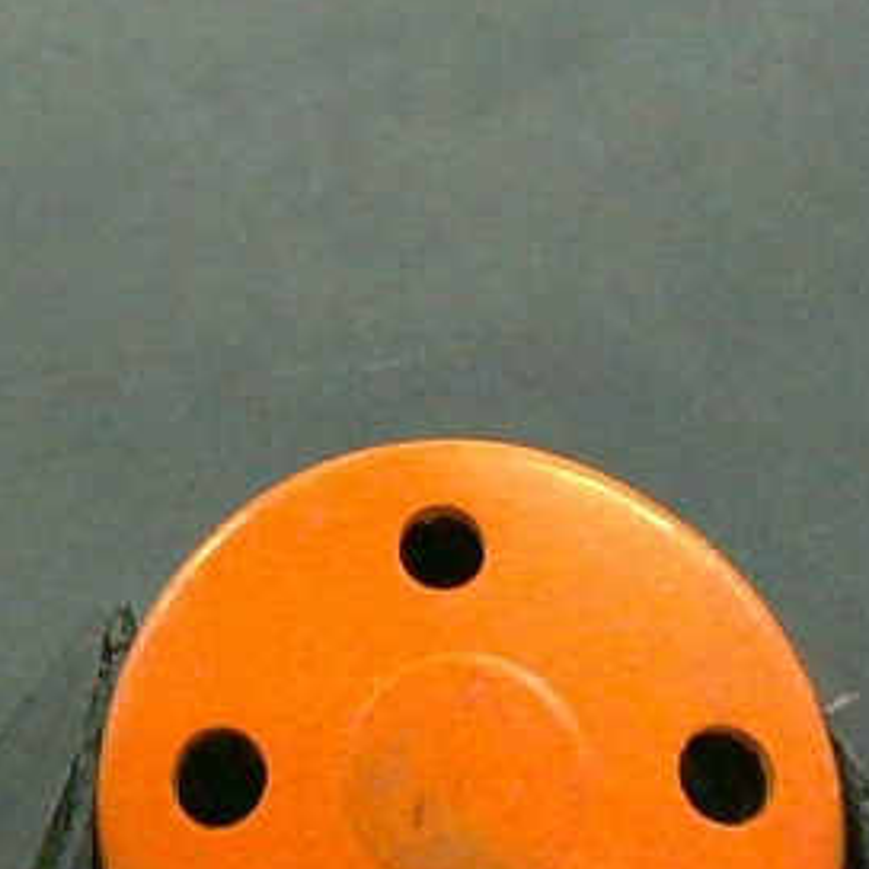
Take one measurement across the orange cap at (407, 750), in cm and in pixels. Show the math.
True span ≈ 4.3 cm
Edge pixels: (103, 750), (829, 750)
Span in pixels = 829 - 103 = 726 px
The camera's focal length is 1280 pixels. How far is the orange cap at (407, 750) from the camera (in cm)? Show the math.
Depth = focal length * true span / span in pixels = 1280 * 4.3 / 726 = 7.6 cm
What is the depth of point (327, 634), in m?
0.079
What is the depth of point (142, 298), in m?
0.466
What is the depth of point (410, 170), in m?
0.496
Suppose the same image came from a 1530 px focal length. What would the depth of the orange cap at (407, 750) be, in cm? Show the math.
Depth = focal length * true span / span in pixels = 1530 * 4.3 / 726 = 9.1 cm
